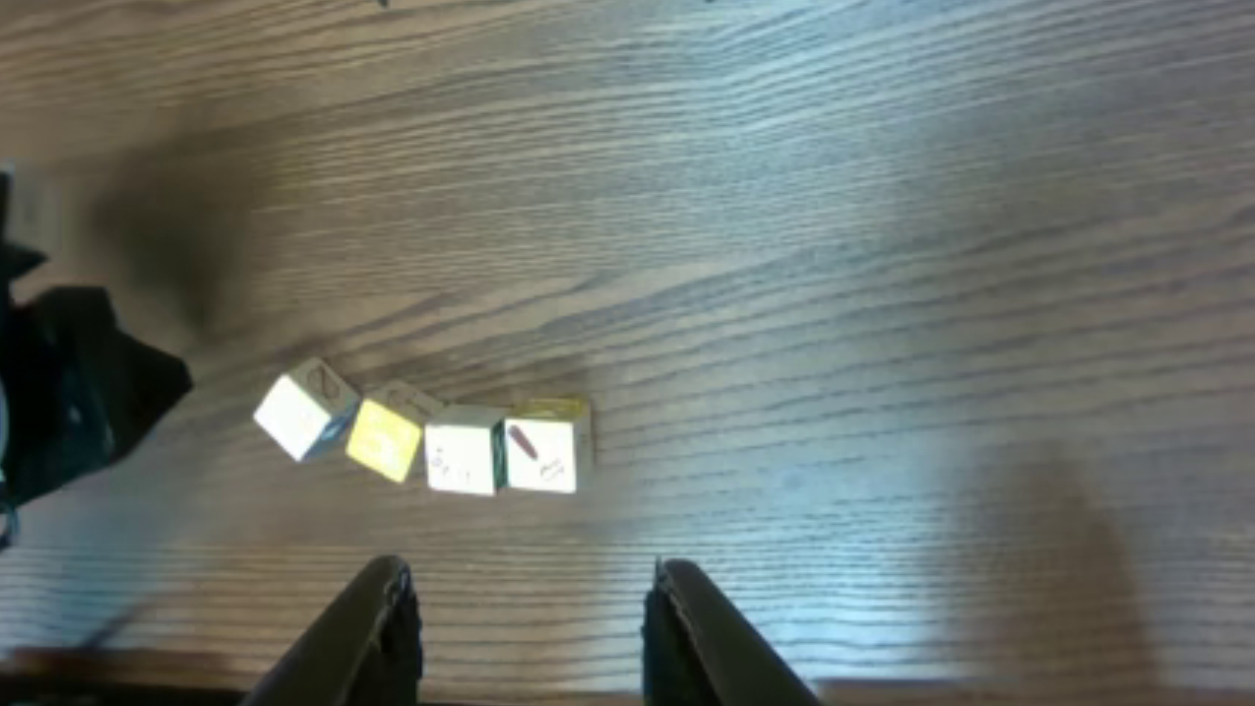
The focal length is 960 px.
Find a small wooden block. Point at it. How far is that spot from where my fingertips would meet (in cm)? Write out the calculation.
Where the fingertips would meet: at (523, 610), depth ≈ 9.5 cm
Small wooden block: at (550, 423), depth ≈ 39.3 cm
Ahead = object depth − fingertip depth = 39.3 − 9.5 = 29.8 cm
Right of the fingertips ≈ 1.0 cm
Down from the fingertips ≈ 3.3 cm
Distance = √(ahead² + right² + down²) = √(29.8² + 1.0² + 3.3²) = 30.0 cm
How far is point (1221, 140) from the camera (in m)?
0.320
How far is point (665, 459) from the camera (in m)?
0.411
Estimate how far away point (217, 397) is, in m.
0.488
